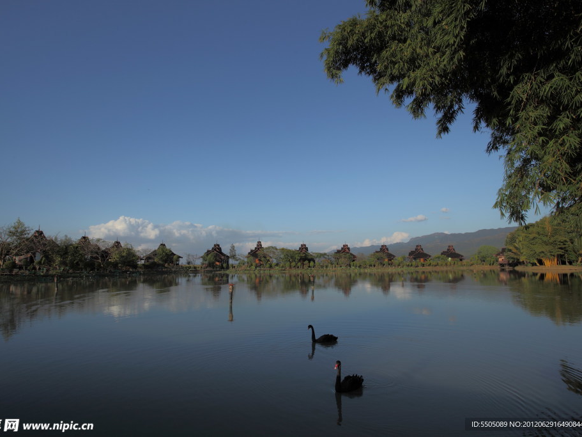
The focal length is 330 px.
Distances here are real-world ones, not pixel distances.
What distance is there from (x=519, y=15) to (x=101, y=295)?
31057 millimetres

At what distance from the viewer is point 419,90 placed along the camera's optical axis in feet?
33.0

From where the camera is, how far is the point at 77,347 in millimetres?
11586

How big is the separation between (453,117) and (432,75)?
14.4 feet

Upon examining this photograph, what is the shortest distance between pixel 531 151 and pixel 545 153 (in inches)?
11.8

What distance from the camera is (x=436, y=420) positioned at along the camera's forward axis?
636 cm

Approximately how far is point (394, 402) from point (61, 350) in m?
11.0

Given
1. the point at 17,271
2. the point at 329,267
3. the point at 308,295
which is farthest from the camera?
the point at 329,267

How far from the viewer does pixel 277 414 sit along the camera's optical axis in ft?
21.9

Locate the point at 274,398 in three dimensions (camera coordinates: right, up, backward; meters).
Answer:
(-0.38, -4.05, -7.35)

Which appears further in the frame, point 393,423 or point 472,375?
point 472,375

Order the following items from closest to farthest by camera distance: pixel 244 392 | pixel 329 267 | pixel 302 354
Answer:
pixel 244 392
pixel 302 354
pixel 329 267

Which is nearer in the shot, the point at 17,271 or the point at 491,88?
the point at 491,88

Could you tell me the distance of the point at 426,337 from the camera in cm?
1298

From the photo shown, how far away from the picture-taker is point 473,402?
715 centimetres

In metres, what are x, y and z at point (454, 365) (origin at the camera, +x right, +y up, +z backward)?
(4.73, -4.24, -9.57)

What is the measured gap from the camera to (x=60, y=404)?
276 inches

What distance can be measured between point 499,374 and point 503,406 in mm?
2096

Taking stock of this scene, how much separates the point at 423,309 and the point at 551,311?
6.46 m

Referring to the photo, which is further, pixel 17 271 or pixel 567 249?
pixel 567 249

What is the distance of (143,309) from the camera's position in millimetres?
20139

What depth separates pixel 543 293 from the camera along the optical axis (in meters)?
25.2

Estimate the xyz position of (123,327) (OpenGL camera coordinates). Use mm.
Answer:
(-7761, -5064, -15030)
